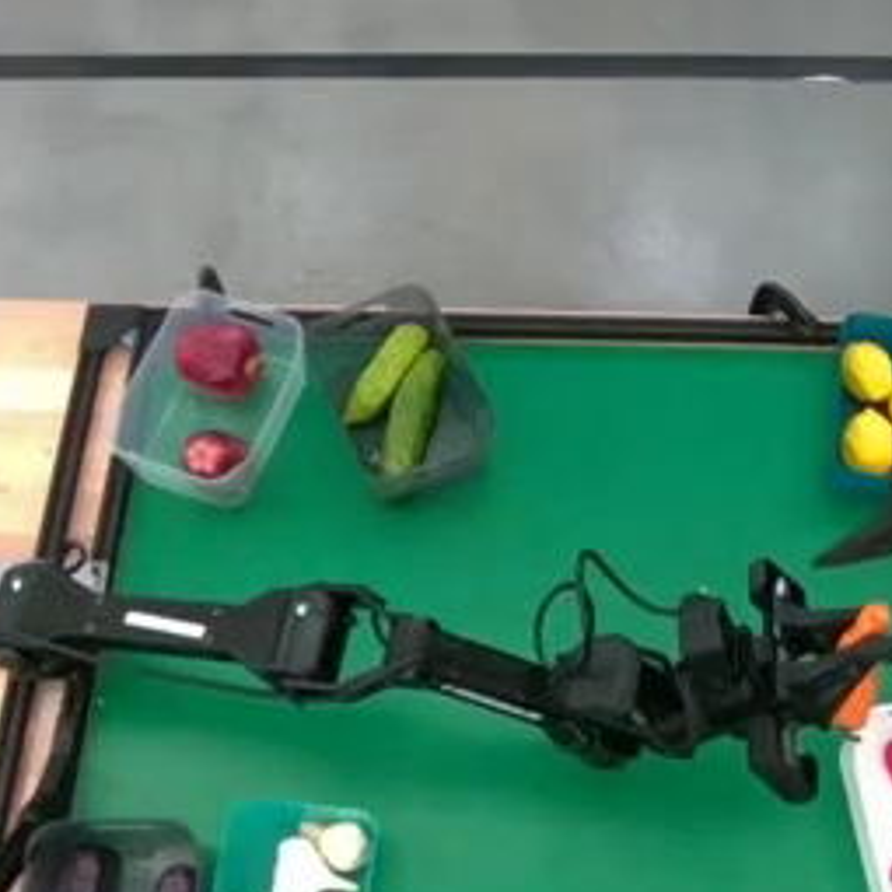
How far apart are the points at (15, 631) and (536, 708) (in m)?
0.431
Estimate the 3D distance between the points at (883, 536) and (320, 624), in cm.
41.9
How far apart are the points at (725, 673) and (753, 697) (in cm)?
3.5
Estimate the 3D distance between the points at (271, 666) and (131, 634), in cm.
13.6
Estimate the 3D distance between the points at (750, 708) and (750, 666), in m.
0.030
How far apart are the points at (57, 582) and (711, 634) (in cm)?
54.0
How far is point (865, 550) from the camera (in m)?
0.796
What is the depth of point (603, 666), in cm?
80.2
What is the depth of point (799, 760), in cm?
78.7
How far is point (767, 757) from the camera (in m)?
0.735
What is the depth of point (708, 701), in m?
0.806
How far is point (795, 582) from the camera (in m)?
0.871
